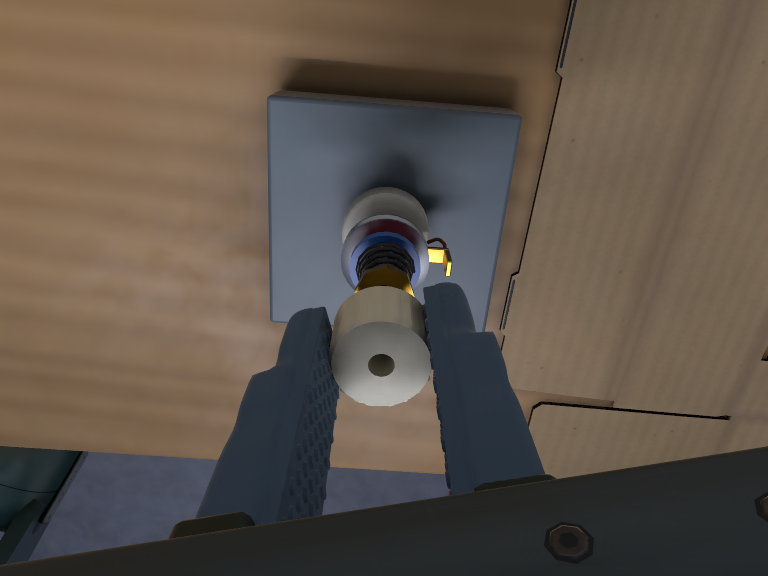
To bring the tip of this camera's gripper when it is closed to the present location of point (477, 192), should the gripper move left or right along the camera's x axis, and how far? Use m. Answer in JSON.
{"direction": "right", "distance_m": 0.039}

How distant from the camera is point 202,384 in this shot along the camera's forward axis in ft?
0.974

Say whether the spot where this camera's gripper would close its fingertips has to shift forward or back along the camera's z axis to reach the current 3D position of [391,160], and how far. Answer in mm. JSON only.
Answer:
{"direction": "forward", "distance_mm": 67}

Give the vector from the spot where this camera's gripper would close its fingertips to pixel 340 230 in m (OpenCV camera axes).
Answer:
(-0.018, -0.035, 0.079)

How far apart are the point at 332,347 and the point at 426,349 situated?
23 millimetres

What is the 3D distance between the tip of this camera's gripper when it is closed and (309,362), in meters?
0.034

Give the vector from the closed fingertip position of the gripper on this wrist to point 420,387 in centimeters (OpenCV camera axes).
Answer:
(1.0, 1.5, -1.3)

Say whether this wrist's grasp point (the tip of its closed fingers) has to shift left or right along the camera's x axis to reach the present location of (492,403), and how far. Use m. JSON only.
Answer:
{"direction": "right", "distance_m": 0.020}

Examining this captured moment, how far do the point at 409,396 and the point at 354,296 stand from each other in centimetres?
3.0

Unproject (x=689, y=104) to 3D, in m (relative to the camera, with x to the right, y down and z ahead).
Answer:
(0.129, -0.078, 0.231)

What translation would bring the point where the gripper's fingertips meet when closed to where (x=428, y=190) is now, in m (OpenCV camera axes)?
(0.019, -0.051, 0.072)

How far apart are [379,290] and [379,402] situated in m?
0.029

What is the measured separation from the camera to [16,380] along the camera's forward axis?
0.973ft

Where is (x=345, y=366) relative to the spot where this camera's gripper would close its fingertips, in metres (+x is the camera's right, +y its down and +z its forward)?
(-0.009, 0.009, -0.016)

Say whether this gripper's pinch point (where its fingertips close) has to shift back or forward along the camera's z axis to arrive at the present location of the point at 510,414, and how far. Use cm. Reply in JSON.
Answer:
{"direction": "back", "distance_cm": 6.0}

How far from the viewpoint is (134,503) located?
1.421 metres

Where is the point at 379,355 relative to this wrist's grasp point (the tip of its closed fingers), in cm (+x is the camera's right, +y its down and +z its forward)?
(0.0, 0.7, -0.6)

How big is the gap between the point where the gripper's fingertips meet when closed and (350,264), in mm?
44

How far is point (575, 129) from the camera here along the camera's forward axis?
235 millimetres

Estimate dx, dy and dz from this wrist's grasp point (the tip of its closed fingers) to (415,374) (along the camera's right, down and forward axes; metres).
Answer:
(0.009, 0.011, -0.015)
